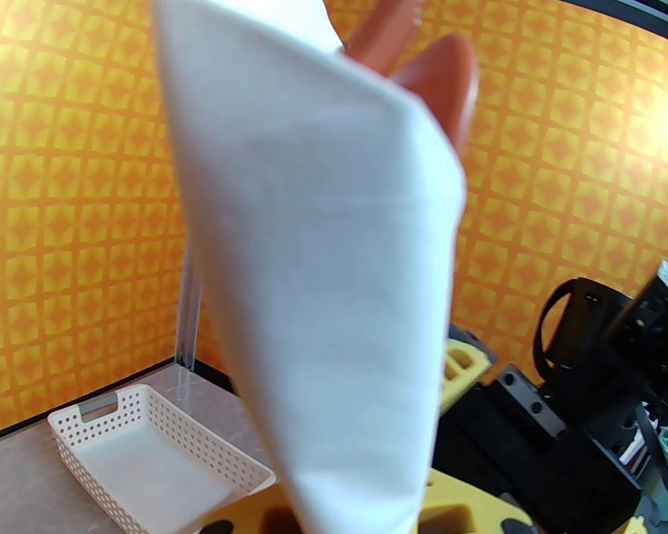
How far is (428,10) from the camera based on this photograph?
25.27 inches

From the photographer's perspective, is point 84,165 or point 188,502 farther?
point 84,165

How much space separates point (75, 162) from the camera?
1.773 ft

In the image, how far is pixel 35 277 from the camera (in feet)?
1.707

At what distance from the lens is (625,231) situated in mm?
566

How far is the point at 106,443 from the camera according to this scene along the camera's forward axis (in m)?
0.549

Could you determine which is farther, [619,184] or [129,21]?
[619,184]

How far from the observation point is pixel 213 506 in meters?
0.504

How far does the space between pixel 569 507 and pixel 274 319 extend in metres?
0.187

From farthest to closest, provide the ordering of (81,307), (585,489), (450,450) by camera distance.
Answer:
(81,307) > (450,450) > (585,489)

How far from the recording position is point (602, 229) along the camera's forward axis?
0.583 meters

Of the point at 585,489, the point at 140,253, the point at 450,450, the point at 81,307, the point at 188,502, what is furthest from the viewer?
the point at 140,253

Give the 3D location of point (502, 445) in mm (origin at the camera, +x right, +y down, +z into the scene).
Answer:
(78, 84, 170)

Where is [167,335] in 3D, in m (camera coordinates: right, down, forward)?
(-0.375, 0.153, 0.871)

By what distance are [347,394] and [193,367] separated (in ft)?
3.196

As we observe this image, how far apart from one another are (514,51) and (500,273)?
0.393 meters

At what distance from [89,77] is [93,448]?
22.75 inches

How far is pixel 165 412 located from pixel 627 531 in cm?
64.6

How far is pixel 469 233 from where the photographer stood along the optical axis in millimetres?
675

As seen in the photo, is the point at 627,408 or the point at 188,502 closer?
the point at 627,408

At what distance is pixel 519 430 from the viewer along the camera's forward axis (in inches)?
6.75

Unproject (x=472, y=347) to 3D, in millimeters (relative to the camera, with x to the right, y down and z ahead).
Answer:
(57, 33, 164)

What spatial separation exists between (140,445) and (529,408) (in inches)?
24.35
